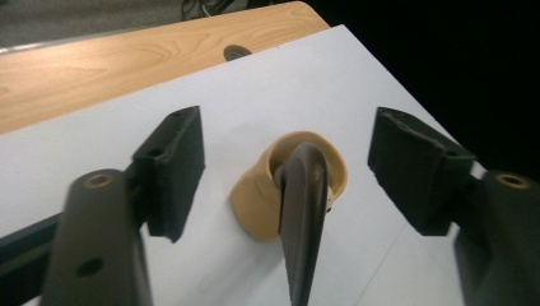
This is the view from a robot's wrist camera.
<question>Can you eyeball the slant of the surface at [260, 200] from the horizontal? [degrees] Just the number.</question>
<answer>85</answer>
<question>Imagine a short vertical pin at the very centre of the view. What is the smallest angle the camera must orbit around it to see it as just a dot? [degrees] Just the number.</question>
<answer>38</answer>
